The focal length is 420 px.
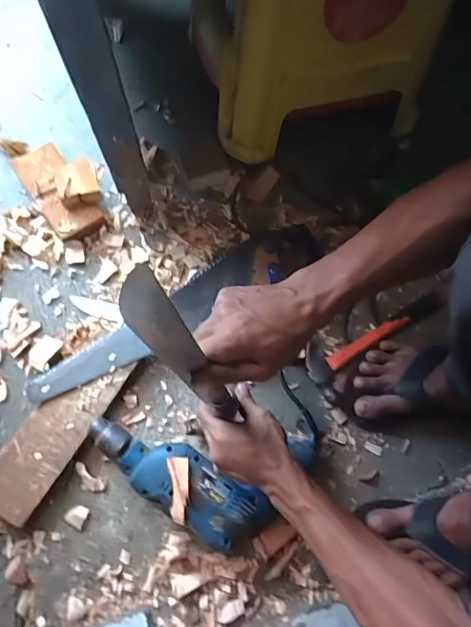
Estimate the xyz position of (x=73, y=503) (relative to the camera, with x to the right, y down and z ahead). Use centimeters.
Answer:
(-22.5, 26.3, 58.2)

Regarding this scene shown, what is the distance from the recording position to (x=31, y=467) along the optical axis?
573 mm

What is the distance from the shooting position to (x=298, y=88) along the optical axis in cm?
62.5

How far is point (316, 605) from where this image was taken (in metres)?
0.554

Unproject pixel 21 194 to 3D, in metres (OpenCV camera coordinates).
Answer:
(-0.365, -0.203, 0.718)

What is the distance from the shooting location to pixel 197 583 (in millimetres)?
558

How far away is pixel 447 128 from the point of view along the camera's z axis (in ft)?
3.041

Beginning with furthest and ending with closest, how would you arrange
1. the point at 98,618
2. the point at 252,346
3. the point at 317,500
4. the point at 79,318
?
the point at 79,318
the point at 98,618
the point at 317,500
the point at 252,346

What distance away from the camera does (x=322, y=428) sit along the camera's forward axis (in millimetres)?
632

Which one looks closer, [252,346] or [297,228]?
[252,346]

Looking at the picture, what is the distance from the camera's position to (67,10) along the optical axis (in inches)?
15.65

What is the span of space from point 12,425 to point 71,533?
6.88 inches

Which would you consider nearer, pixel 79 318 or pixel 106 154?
pixel 106 154

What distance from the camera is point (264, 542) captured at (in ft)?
1.888

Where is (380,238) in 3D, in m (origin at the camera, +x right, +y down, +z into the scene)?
(0.131, -0.068, 0.380)

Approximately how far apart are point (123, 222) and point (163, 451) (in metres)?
0.381

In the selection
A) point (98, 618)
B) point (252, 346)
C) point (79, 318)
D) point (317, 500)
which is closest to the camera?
point (252, 346)

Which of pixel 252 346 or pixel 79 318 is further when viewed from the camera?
pixel 79 318

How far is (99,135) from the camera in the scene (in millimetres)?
542

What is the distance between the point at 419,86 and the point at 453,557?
80.0cm

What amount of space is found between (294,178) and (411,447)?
0.477 meters

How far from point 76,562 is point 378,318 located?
1.854ft

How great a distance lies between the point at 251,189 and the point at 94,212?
0.273 m
